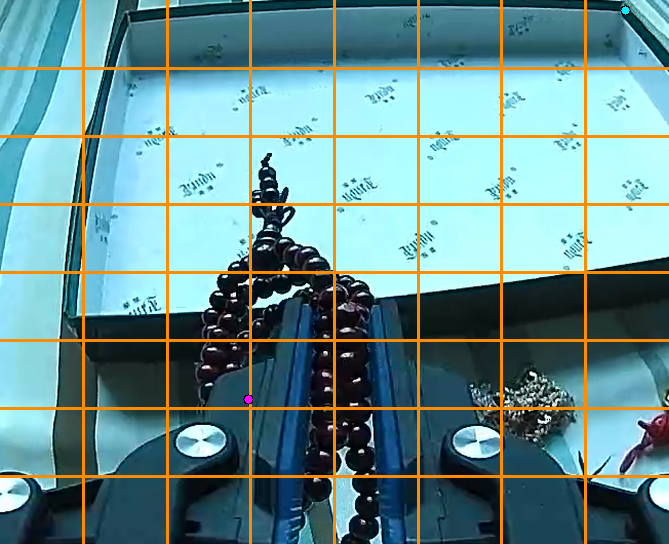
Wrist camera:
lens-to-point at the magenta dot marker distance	94 millimeters
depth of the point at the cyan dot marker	363 millimeters
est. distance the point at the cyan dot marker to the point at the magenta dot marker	389 millimeters
